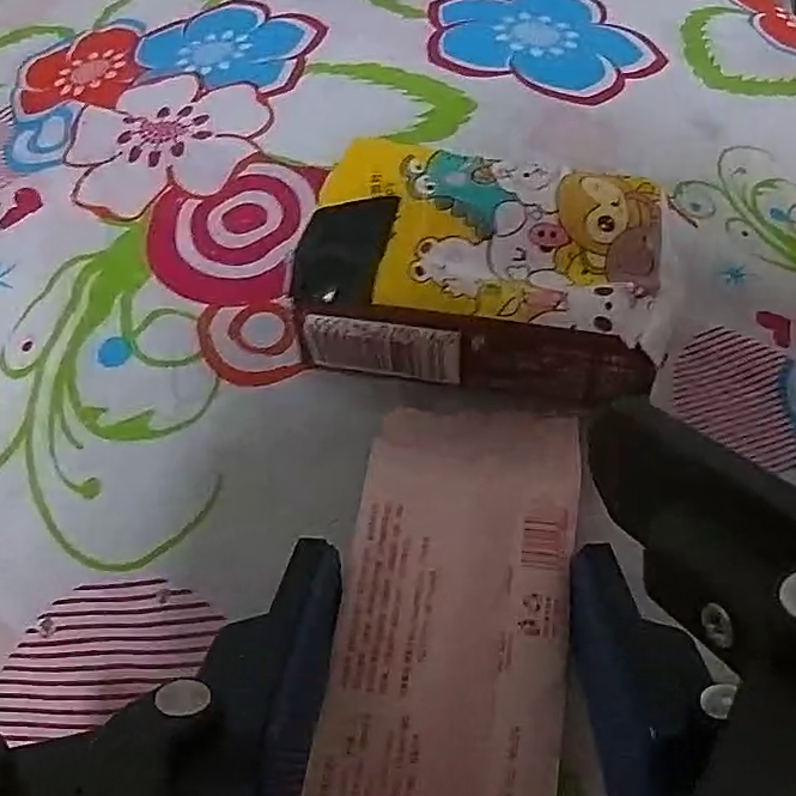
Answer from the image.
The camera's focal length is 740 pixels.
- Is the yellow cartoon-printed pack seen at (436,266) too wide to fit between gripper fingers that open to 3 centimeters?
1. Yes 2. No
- 1. Yes
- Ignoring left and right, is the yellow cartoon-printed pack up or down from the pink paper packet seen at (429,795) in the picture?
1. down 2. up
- 2. up
